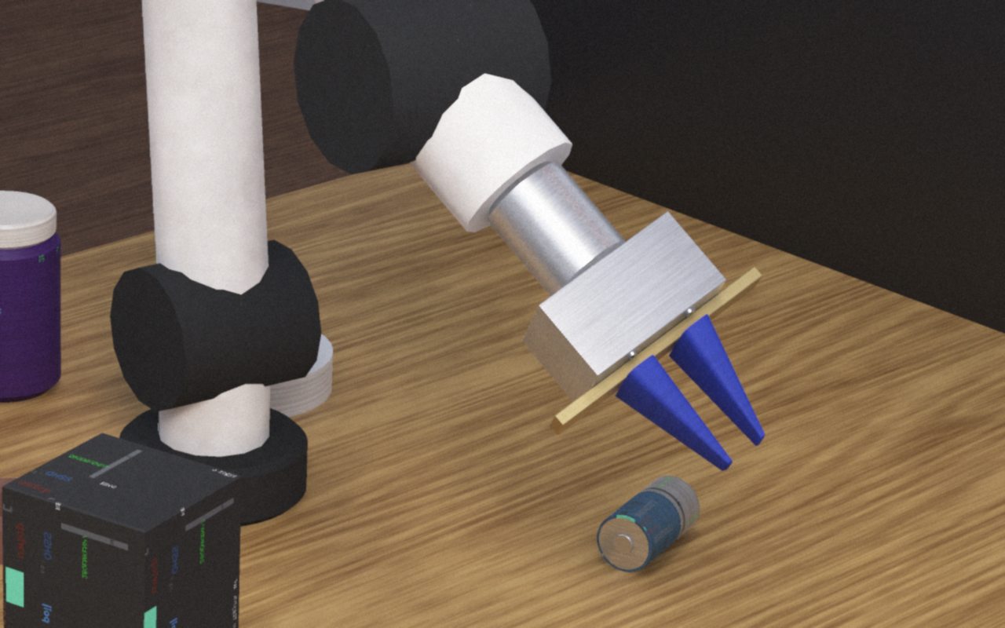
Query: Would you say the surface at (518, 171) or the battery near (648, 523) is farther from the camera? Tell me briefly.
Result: The battery near (648, 523) is further.
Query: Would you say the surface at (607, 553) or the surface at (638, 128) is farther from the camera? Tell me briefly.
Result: The surface at (638, 128) is further.
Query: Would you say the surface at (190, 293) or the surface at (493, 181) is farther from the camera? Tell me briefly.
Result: The surface at (190, 293) is further.
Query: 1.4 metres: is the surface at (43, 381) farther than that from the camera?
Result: Yep.
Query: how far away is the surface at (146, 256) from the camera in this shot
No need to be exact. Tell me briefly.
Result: Looks like 2.2 metres.
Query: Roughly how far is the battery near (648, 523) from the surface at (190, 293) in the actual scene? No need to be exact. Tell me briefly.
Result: roughly 0.3 metres
